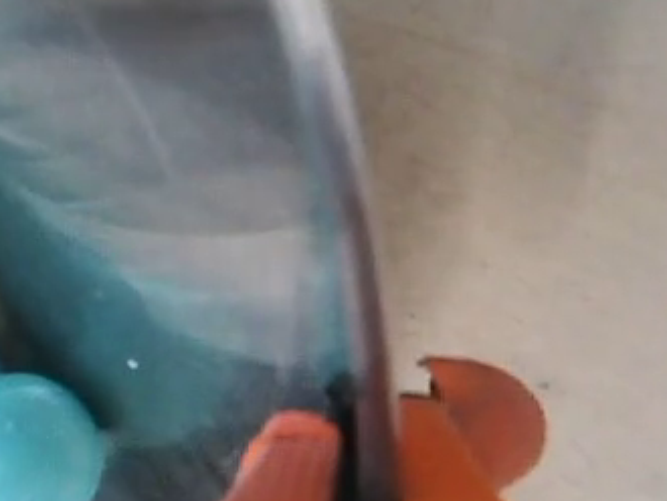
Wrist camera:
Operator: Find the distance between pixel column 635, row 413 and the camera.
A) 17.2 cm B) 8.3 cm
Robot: A
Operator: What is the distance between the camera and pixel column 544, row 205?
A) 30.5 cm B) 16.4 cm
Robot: B
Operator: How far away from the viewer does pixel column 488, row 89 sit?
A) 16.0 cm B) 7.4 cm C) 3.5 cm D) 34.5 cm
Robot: A
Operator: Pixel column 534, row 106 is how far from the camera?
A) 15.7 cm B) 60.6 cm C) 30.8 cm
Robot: A
